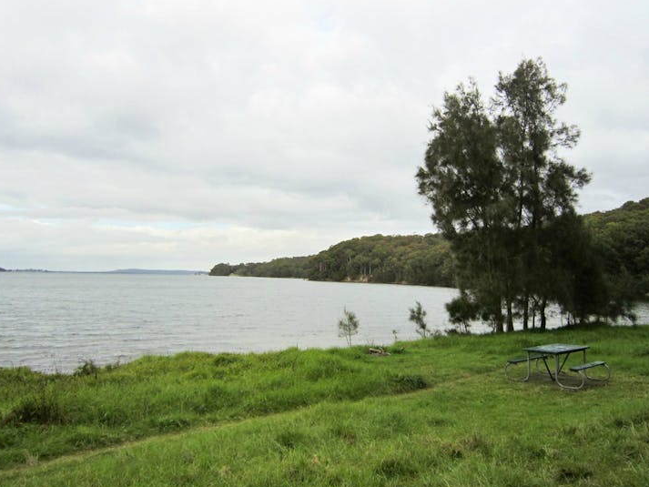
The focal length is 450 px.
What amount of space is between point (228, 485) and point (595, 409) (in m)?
6.45

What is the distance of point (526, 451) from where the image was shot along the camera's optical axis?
4992 millimetres

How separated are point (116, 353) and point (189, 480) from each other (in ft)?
74.1

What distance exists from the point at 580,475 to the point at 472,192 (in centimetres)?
1909

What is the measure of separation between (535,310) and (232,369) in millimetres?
16723

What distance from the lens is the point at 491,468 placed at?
14.1ft

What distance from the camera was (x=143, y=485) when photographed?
476cm

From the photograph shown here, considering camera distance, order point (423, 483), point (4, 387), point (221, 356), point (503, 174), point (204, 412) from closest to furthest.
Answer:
point (423, 483) → point (204, 412) → point (4, 387) → point (221, 356) → point (503, 174)

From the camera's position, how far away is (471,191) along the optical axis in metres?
22.1

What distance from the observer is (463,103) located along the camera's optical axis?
2265 centimetres

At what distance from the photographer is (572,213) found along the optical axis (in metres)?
21.8

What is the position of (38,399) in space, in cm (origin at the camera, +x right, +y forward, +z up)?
(-524, 837, -286)

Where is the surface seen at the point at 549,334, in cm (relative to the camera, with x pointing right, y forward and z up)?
(959, 1922, -388)

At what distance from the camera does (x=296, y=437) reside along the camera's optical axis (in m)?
6.29

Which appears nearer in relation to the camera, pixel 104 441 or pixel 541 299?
pixel 104 441

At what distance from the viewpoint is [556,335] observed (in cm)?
1891

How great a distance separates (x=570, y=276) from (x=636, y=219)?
47.9 metres

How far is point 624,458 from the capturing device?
449cm

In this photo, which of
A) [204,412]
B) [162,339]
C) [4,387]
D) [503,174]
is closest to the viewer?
[204,412]

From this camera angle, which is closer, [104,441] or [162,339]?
[104,441]

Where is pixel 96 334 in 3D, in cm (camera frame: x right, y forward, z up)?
(-1603, 3200, -639)

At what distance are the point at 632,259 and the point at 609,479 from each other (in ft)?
171

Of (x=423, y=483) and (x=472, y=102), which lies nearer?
(x=423, y=483)
